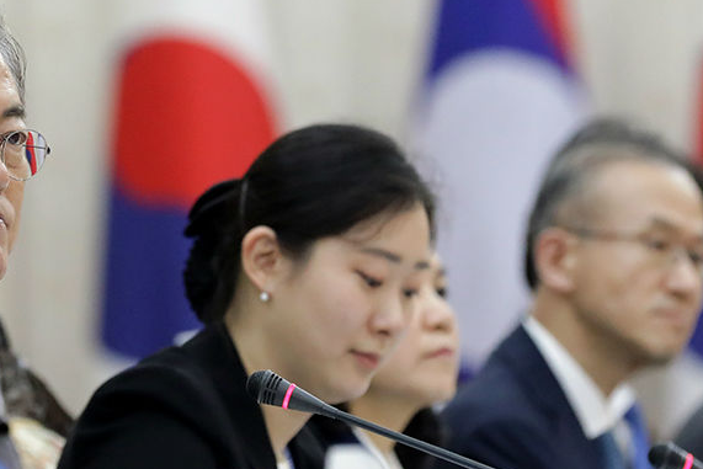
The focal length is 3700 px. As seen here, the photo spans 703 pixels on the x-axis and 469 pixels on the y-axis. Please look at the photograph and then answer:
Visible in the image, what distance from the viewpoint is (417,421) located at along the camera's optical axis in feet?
21.9

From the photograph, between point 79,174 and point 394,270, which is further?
point 79,174

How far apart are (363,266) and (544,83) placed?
5.62m

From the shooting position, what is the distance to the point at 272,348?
5077mm

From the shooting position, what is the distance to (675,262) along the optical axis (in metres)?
7.62

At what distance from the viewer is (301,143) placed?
5143 millimetres

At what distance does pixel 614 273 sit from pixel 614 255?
67 mm

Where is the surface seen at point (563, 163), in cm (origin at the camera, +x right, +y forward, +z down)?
(46, 800, -15)

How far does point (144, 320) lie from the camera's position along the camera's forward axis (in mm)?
10578

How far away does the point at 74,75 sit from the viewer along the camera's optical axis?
38.4 feet

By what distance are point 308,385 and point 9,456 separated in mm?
507

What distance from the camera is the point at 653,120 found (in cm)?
1175

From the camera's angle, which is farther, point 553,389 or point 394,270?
point 553,389

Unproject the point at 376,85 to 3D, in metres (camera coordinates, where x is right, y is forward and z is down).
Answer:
(0.08, 11.94, -0.48)

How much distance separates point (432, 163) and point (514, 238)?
4595 millimetres

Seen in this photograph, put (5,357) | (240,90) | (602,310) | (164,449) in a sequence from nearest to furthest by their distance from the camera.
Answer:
(164,449) → (5,357) → (602,310) → (240,90)

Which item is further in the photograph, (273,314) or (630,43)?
(630,43)

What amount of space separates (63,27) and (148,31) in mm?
1317

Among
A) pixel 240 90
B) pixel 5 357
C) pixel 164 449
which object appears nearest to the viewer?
pixel 164 449

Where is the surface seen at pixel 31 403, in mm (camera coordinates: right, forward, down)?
(-563, 6489, 297)

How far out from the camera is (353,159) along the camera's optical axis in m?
5.09

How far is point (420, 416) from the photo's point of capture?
6.67m

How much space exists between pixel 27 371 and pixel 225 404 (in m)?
1.89
